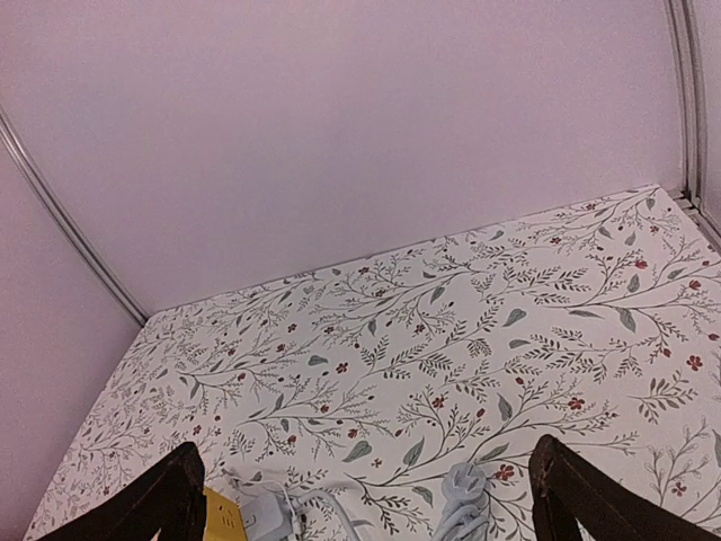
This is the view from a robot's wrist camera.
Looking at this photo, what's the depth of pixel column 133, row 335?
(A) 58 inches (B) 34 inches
B
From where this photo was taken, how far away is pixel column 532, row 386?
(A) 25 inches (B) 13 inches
B
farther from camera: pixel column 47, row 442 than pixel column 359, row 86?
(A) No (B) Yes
B
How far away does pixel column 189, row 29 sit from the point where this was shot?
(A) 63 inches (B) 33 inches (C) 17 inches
C
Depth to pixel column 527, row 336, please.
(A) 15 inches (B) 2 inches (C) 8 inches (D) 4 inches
A
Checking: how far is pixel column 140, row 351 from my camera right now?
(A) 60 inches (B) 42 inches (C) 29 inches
C
